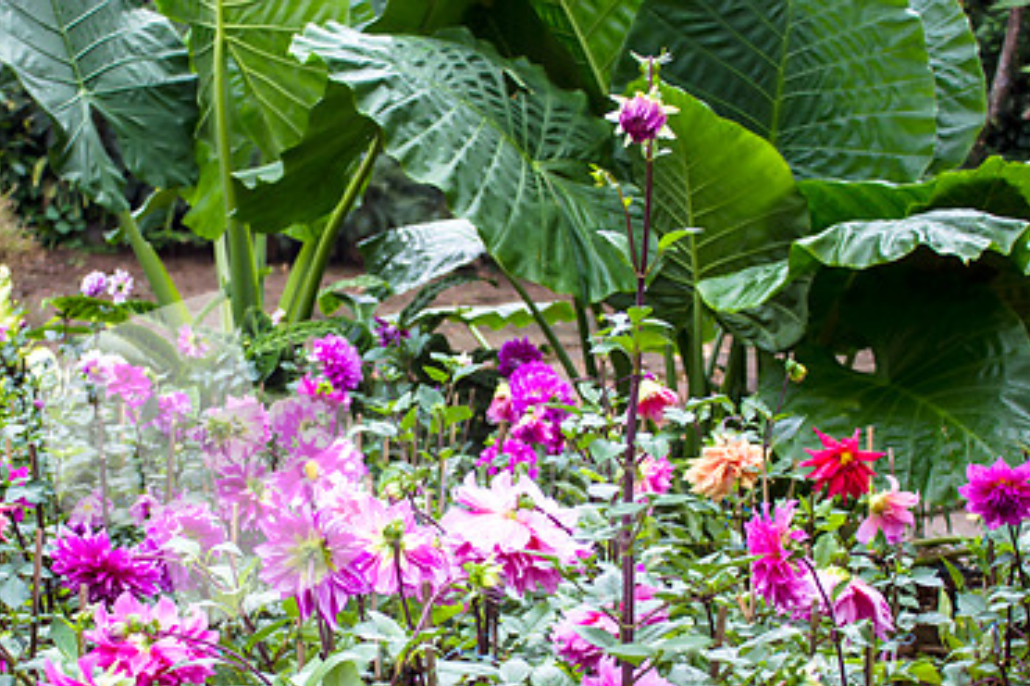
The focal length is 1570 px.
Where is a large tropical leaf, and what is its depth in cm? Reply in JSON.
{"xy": [878, 251], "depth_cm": 348.5}
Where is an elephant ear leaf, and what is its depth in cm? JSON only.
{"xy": [490, 148], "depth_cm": 393.3}
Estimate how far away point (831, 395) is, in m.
3.890
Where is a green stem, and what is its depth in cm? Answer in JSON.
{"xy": [331, 237], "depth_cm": 490.2}
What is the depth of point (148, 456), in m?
3.066
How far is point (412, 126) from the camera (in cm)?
381.2
